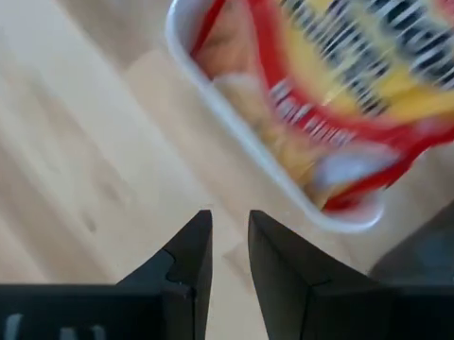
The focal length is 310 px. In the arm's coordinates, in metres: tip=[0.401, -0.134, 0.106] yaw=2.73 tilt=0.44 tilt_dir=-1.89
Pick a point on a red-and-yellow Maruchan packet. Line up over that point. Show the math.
Red-and-yellow Maruchan packet: at (359, 79)
Where the gripper would land: (226, 209)
Offset right in the picture: about 0.050 m
Offset up in the picture: about 0.055 m
Picture right, in the arm's axes = (cos(yaw), sin(yaw)) = (cos(2.73), sin(2.73)) = (-0.916, 0.400)
Picture up, in the arm's axes = (-sin(yaw), cos(yaw)) = (-0.400, -0.916)
Move = offset right * picture right + offset up * picture up = 0.050 * (-0.916, 0.400) + 0.055 * (-0.400, -0.916) = (-0.068, -0.030) m
Goal = tip + move = (0.401, -0.134) + (-0.068, -0.030) = (0.333, -0.164) m
Length of the move = sqrt((-0.068)^2 + (-0.030)^2) = 0.074 m
Already lined up (within 0.02 m)? 0.074 >= 0.02, so no
